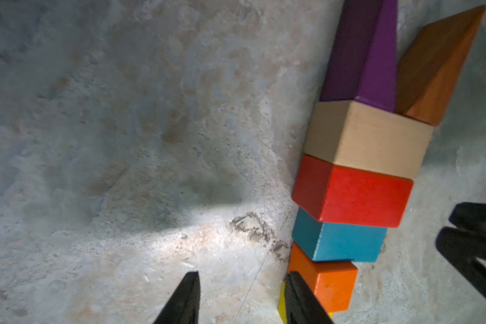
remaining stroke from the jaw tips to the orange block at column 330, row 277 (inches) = 0.7
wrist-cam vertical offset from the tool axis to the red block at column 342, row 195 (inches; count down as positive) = -1.0
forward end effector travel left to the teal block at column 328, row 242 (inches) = 1.0
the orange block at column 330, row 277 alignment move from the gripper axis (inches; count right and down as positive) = [2.1, 0.8]
